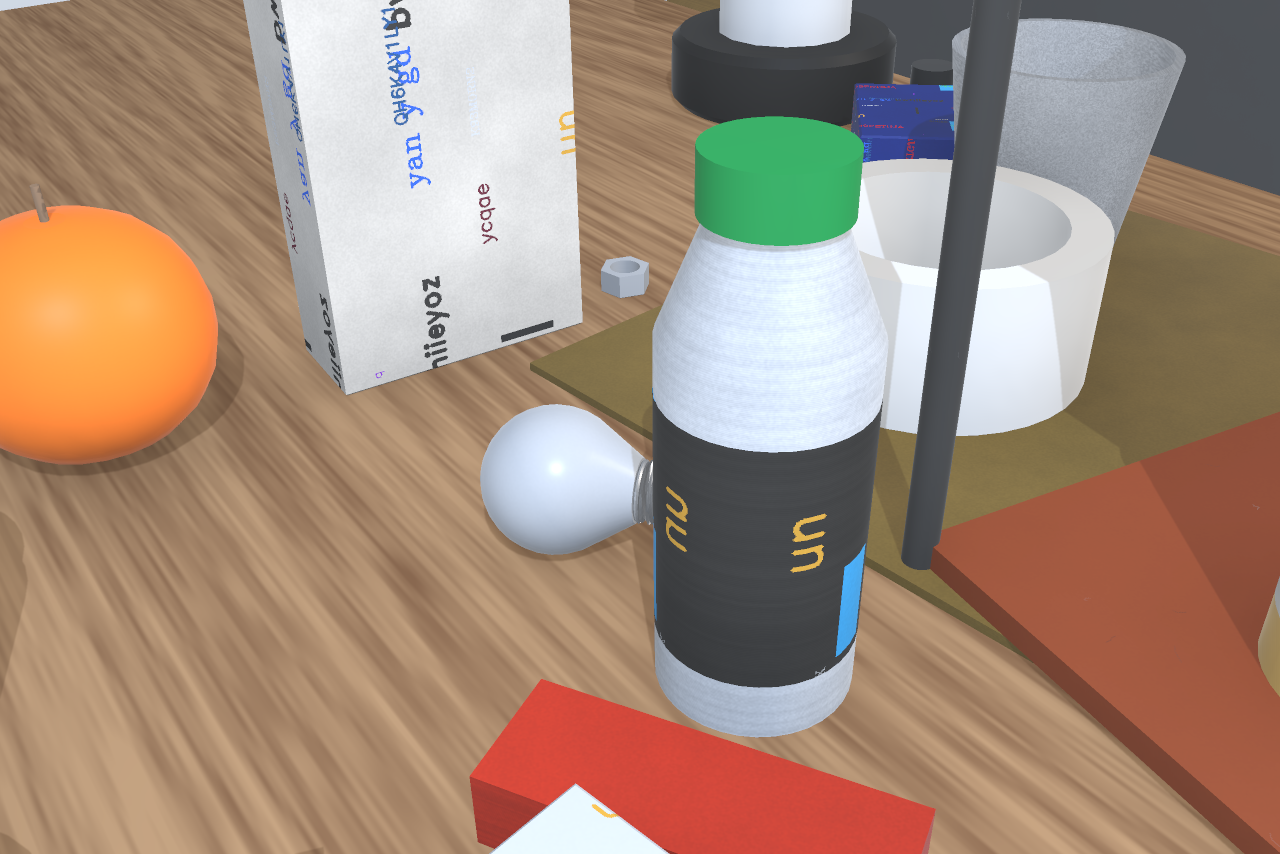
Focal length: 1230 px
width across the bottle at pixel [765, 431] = 44 millimetres
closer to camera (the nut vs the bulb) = the bulb
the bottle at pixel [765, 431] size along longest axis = 131 millimetres
